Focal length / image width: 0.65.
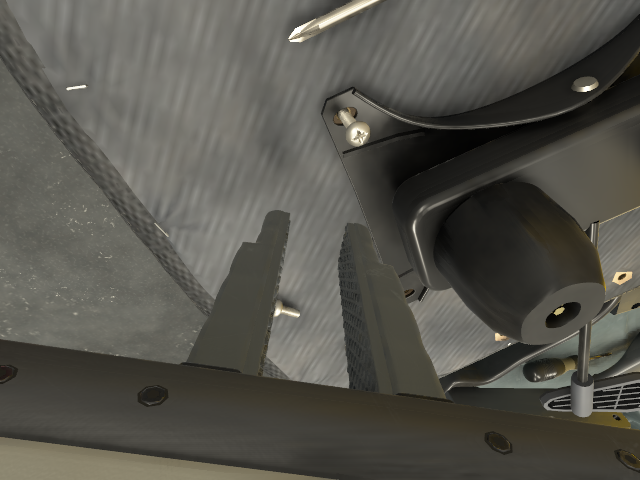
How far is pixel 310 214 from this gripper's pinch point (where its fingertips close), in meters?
0.05

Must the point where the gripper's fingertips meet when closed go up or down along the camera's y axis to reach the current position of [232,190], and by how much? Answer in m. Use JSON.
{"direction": "up", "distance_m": 0.027}

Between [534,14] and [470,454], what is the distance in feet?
0.72

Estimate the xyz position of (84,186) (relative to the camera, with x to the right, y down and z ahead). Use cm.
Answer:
(-57.9, -13.2, 103.5)

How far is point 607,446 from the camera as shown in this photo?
0.249ft

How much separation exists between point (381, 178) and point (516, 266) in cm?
9.3

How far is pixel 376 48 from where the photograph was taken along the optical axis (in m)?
0.20

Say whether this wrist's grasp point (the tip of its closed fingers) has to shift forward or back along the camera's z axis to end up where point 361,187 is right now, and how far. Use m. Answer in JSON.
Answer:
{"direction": "forward", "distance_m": 0.037}

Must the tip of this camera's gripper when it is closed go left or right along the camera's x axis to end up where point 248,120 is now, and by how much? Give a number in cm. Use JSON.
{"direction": "left", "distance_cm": 3.3}

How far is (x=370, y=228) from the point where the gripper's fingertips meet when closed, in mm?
68

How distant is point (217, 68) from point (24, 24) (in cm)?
7.4

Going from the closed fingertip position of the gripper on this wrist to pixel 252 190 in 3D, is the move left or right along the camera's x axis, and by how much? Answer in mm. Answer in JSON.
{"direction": "left", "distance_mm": 35}

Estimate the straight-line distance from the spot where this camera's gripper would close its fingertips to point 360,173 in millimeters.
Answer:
55

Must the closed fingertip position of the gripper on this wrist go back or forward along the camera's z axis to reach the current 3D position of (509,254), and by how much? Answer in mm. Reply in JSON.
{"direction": "back", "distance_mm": 25}

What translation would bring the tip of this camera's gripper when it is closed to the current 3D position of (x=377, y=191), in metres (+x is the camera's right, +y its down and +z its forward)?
(0.037, -0.029, 0.042)

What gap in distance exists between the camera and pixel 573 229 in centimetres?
18.8

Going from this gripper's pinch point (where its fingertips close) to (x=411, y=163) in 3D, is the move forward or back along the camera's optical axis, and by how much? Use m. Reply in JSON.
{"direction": "forward", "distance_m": 0.035}

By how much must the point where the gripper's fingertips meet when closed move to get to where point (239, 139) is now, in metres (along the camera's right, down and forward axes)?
(-0.038, -0.051, 0.006)

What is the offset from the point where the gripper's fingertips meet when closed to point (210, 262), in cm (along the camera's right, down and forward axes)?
(-6.4, 1.4, 4.8)

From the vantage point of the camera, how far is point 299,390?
0.07m
